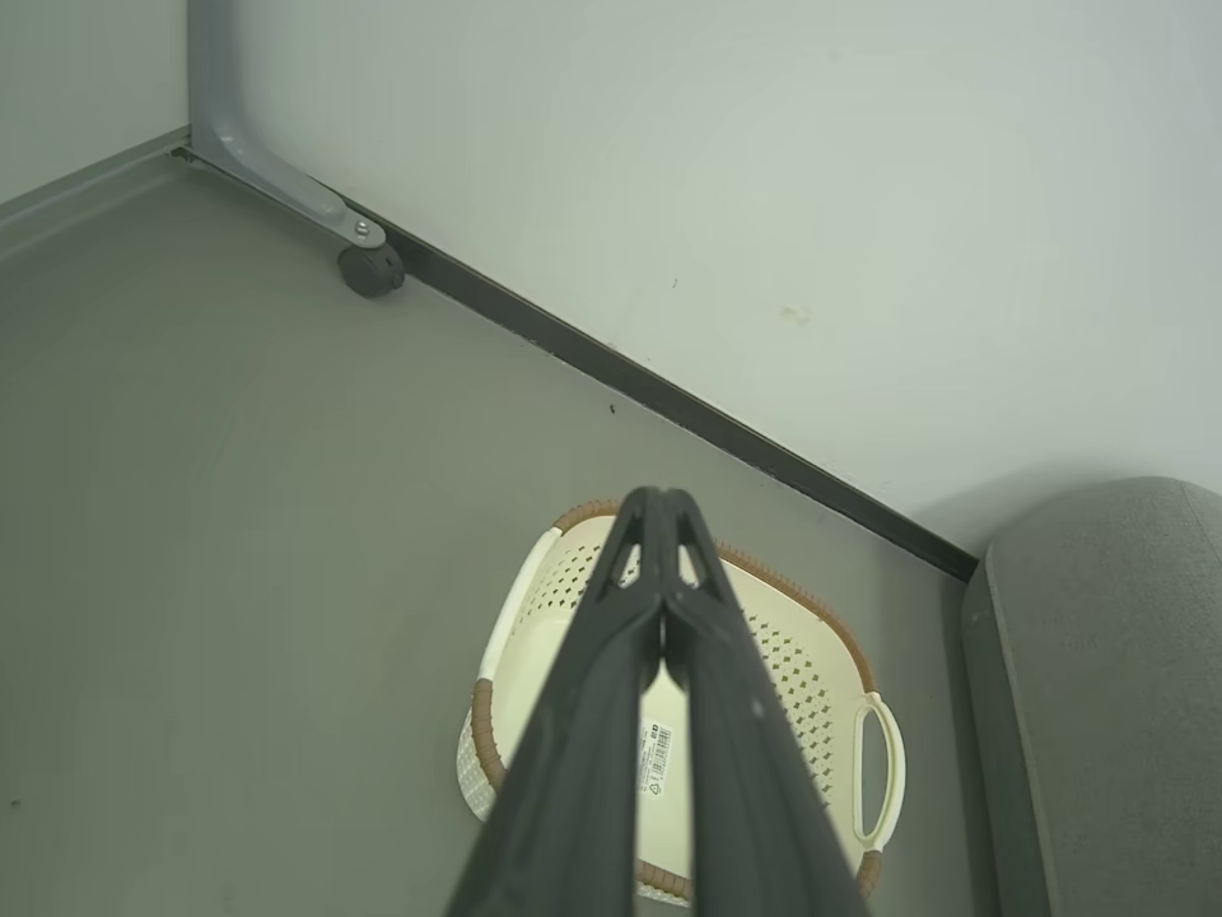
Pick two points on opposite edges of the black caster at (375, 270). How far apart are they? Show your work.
True size ≈ 6.4 cm
Edge pixels: (342, 272), (403, 270)
Apparent size = √((403 - 342)² + (272 - 270)²) = 61 px
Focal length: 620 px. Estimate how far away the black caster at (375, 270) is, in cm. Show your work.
Distance from the camera = focal length × true size / apparent size = 620 × 6.4 / 61 = 65.0 cm
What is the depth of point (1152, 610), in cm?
54.2
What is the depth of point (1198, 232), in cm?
51.7
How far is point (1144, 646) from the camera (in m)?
0.532
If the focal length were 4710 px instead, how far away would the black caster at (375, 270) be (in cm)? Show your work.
Distance from the camera = focal length × true size / apparent size = 4710 × 6.4 / 61 = 494.2 cm
